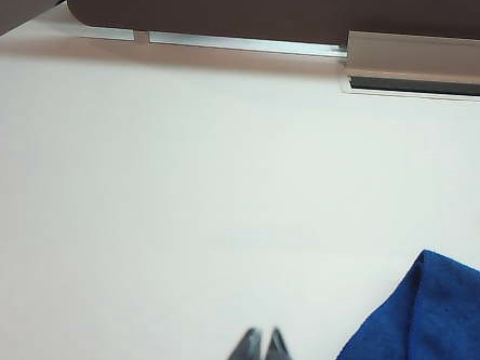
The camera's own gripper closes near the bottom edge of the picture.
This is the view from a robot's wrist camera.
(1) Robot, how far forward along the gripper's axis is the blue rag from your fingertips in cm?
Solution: 13.2 centimeters.
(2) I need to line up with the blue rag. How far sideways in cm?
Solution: 9.2 centimeters right.
